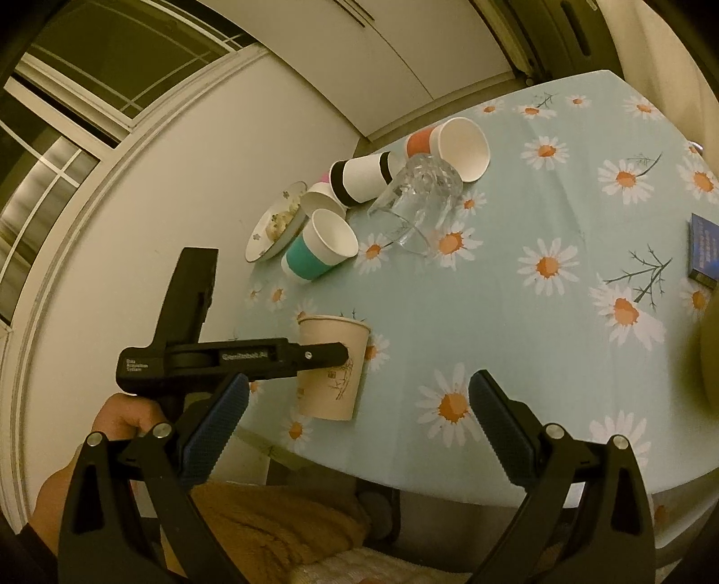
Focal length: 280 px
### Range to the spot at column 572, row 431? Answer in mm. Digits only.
120

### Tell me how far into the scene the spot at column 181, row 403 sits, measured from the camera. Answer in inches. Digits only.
6.1

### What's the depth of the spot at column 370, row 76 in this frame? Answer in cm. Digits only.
113.1

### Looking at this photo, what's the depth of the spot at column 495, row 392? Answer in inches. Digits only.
3.5

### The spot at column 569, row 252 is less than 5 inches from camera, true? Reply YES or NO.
NO

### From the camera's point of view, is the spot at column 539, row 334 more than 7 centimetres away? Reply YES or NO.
YES

